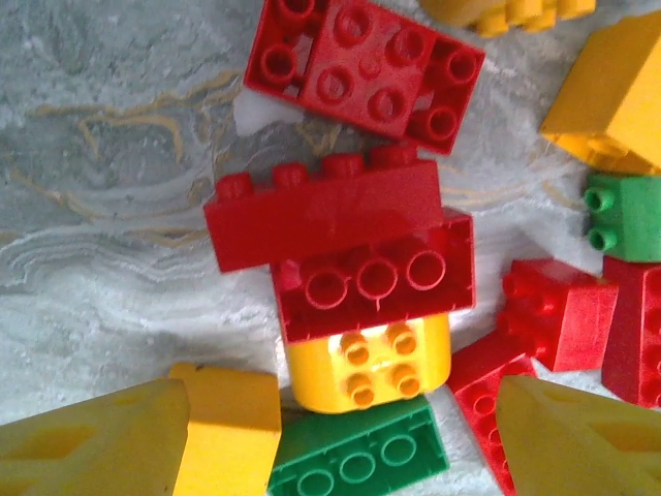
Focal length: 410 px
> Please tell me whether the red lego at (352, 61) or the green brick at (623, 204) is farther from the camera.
The green brick.
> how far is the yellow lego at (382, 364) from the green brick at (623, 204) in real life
0.102 m.
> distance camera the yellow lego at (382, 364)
0.135 m.
